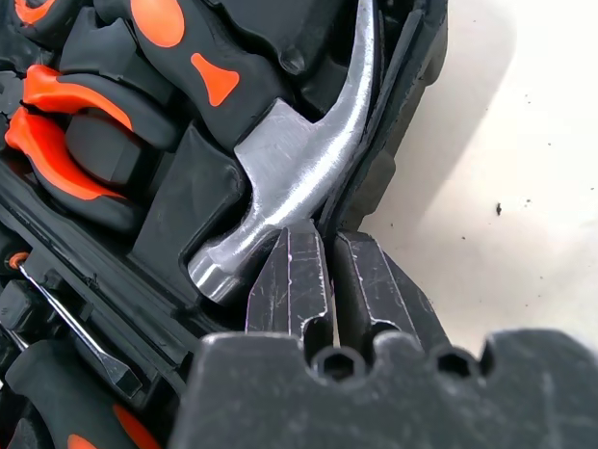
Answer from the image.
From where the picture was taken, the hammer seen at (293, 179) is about 4.1 in away.
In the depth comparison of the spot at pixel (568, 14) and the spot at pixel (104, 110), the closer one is the spot at pixel (568, 14).
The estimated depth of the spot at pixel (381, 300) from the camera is 2.7 in.
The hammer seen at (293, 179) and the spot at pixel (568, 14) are 4.0 in apart.
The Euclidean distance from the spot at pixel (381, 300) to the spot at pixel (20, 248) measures 6.9 in.
